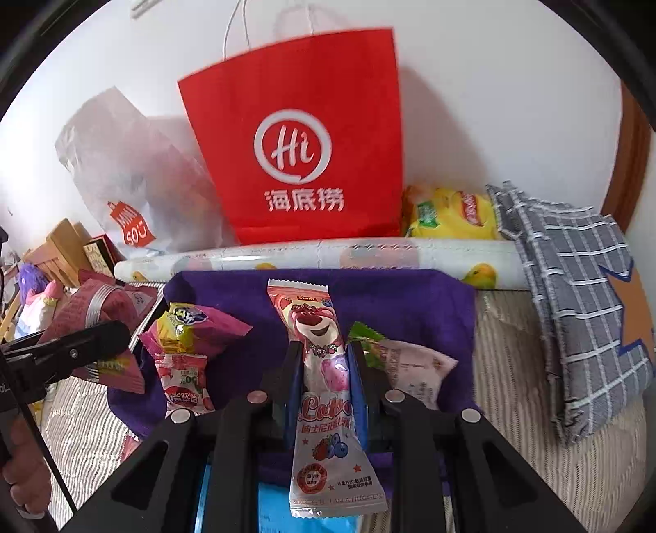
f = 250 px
Looking through the camera, the magenta-and-yellow packet at pixel x=193, y=328 is about 20.4 cm away.
Looking through the camera, the long pink bear-print stick pack at pixel x=324, y=369 is about 10.7 cm away.
Looking through the camera, the spot at pixel x=108, y=307 is about 11.6 cm away.
Looking through the camera, the spot at pixel x=477, y=276 is about 24.0 cm away.
Looking through the camera, the spot at pixel x=183, y=160 is about 29.6 cm away.
Looking through the camera, the spot at pixel x=331, y=187 is about 25.9 cm away.
Behind the spot at pixel x=379, y=276, at a greater camera distance, sits the spot at pixel x=110, y=254, by 32.7 cm.
From where the picture was taken, the spot at pixel x=484, y=222 is about 29.1 cm away.
